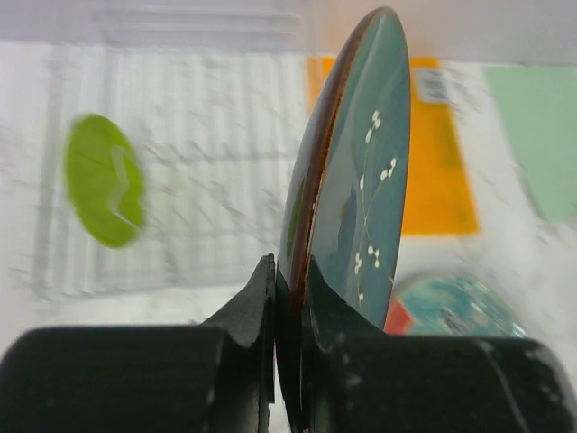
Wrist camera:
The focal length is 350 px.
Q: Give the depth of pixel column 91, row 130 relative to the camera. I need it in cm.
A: 37.4 cm
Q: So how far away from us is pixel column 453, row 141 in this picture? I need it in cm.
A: 57.2 cm
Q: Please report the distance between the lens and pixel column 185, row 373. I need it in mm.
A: 32 mm
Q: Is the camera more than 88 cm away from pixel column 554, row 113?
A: No
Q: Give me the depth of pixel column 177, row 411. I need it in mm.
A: 30 mm
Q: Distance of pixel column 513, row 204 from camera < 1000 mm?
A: Yes
